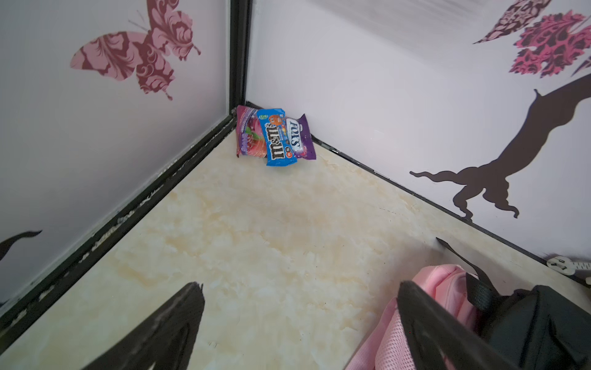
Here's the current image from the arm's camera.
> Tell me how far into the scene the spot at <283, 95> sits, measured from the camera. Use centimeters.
49.9
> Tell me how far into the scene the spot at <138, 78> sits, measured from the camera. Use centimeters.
27.3
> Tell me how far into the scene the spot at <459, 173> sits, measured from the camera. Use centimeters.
46.2
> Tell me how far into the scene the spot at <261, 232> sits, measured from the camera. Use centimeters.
33.6
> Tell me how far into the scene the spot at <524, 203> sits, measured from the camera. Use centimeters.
45.0
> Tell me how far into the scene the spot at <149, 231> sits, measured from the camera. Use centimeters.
29.4
